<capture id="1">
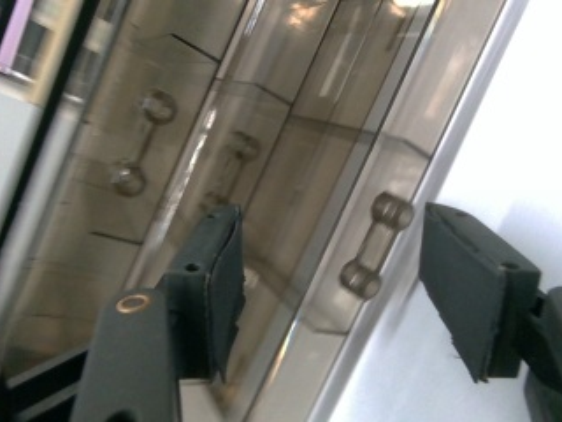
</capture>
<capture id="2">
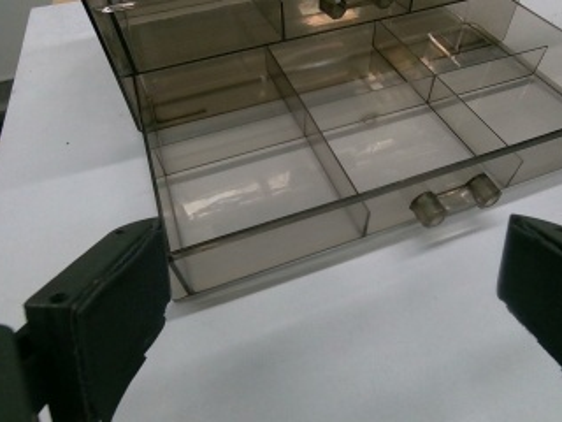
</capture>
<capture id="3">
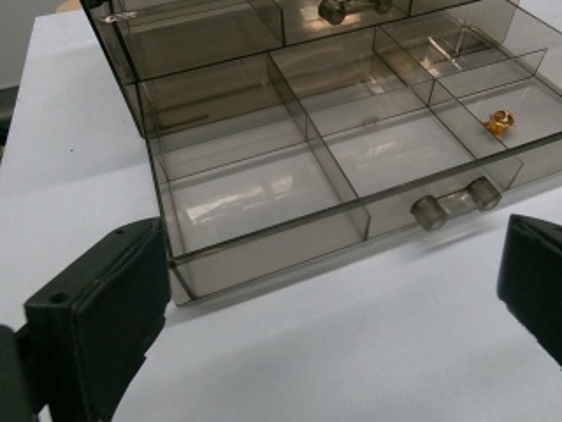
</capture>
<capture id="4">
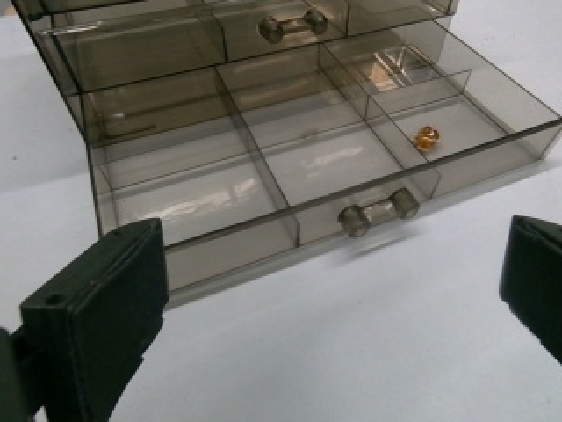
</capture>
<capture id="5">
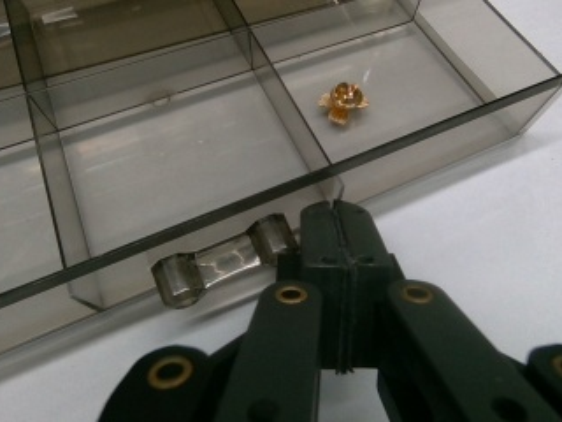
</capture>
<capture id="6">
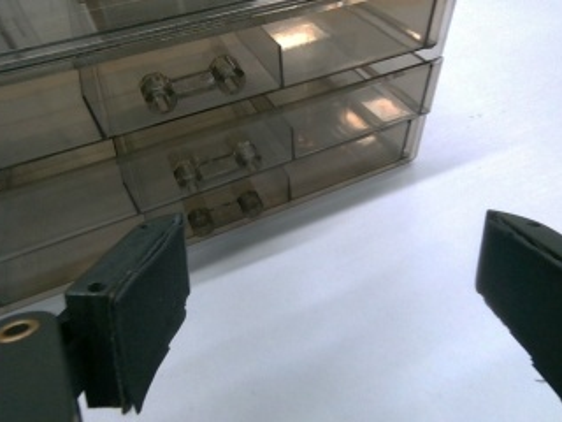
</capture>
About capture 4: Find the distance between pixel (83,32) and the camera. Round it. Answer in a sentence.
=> The range from the camera to pixel (83,32) is 17 centimetres.
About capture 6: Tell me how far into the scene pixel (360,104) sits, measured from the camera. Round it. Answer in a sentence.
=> In camera coordinates, pixel (360,104) has a depth of 18 centimetres.
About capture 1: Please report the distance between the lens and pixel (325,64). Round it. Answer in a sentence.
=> From where the picture was taken, pixel (325,64) is about 15 centimetres away.
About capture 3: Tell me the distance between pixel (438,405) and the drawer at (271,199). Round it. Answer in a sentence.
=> Measured in 3D, the distance from pixel (438,405) to the drawer at (271,199) is 10 centimetres.
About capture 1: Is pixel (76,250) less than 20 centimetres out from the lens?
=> yes
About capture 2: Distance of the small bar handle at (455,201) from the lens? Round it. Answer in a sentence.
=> The camera's distance to the small bar handle at (455,201) comes out to 15 centimetres.
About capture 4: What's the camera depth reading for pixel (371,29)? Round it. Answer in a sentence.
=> The camera sees pixel (371,29) at a depth of 22 centimetres.
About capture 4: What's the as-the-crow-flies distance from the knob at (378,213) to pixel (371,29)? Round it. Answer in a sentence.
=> The actual distance between the knob at (378,213) and pixel (371,29) is close to 13 centimetres.
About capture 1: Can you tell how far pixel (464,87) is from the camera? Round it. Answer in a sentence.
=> Pixel (464,87) lies at roughly 13 centimetres from the camera.
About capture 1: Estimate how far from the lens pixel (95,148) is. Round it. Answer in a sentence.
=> Pixel (95,148) appears at a camera distance of 12 centimetres.
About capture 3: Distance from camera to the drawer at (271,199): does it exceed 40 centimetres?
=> no
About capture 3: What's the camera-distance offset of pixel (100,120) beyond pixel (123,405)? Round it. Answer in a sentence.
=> Pixel (100,120) is more remote from the camera than pixel (123,405) by 10 centimetres.
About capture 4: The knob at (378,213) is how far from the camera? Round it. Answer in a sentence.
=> The scene depth at the knob at (378,213) is 16 centimetres.
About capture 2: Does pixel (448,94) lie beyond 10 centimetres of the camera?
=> yes
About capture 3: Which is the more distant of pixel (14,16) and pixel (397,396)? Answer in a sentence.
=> From the camera's viewpoint, the farther of pixel (14,16) and pixel (397,396) is pixel (14,16).
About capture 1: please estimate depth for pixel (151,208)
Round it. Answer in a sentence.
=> The range from the camera to pixel (151,208) is 14 centimetres.
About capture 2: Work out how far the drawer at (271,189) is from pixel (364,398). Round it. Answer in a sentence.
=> The vector from the drawer at (271,189) to pixel (364,398) has a length of 10 centimetres.
